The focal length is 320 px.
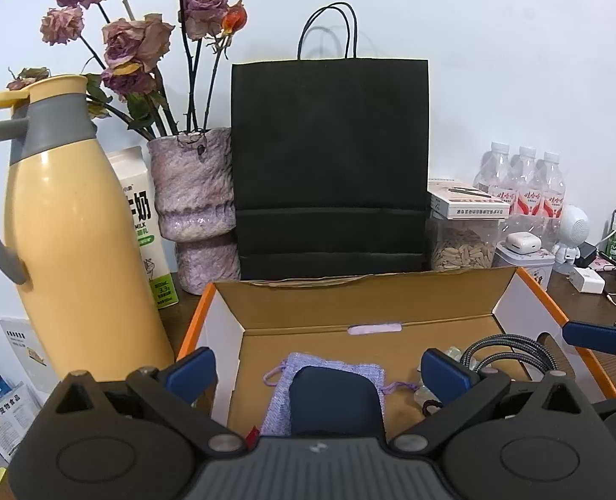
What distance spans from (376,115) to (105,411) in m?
0.39

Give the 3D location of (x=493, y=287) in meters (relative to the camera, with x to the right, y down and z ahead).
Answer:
(0.203, 0.037, 0.302)

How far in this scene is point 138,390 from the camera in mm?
75

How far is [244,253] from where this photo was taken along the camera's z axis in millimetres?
434

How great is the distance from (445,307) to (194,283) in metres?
0.35

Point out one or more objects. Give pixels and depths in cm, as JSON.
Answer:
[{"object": "lilac pouch", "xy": [276, 406], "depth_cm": 21.1}, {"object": "cardboard box", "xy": [360, 300], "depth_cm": 30.8}, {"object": "dark blue case", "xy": [336, 398], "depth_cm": 21.0}]

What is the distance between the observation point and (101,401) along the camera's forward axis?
0.212 feet

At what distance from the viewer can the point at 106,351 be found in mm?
227

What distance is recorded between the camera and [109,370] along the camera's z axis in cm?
23.0

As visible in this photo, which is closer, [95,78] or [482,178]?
[95,78]

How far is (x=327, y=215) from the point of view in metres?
0.41

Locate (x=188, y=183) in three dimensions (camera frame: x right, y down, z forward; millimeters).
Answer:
(-155, -88, 385)

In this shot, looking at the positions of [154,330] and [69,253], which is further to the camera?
[154,330]

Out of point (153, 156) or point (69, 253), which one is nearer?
point (69, 253)

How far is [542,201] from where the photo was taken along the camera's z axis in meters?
0.45

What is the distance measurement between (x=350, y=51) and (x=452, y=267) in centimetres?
36.3

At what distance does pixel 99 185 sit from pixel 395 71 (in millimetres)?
343

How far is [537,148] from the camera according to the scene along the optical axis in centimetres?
45.2
